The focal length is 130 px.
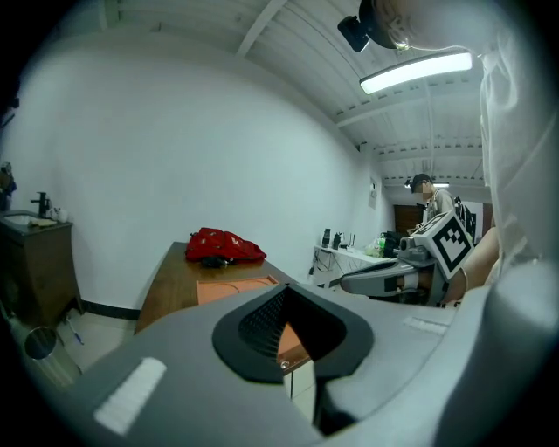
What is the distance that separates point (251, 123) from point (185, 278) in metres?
1.25

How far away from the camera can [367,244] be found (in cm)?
234.1

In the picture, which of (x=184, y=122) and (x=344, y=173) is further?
(x=344, y=173)

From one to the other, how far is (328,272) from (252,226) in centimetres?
130.0

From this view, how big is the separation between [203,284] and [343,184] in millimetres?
2198

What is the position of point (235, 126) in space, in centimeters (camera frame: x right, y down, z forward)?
(-38.7, -81.2, 93.3)

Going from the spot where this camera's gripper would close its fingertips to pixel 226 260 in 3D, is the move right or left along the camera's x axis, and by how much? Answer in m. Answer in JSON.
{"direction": "left", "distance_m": 0.297}

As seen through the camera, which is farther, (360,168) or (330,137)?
(360,168)

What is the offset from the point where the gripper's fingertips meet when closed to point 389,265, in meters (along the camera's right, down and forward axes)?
(0.181, 0.023, 0.076)

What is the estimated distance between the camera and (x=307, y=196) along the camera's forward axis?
1501 millimetres

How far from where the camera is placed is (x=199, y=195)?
86.2 cm

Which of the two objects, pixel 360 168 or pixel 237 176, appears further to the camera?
pixel 360 168

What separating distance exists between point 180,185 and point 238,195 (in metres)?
0.45

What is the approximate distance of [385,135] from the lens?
1822 mm

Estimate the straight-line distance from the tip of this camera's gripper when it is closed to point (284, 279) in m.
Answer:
0.55

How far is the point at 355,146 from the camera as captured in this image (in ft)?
7.30

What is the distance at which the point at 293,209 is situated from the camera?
1.38 metres

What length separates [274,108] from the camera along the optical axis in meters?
1.12

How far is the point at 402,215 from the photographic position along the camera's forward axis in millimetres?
4749

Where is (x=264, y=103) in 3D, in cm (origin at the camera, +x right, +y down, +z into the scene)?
(-17.1, -118.6, 104.3)

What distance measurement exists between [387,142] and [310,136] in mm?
1927

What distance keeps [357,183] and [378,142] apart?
1.04 m

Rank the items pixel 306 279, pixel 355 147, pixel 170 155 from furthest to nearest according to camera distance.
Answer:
1. pixel 355 147
2. pixel 306 279
3. pixel 170 155

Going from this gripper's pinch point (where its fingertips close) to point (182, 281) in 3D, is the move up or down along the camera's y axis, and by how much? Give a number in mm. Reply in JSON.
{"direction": "down", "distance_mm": 163}

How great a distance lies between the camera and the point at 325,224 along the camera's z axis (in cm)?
174.7

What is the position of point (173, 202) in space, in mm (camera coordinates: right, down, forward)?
(-747, -141, 758)

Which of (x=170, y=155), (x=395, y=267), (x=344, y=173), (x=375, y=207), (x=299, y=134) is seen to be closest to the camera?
(x=395, y=267)
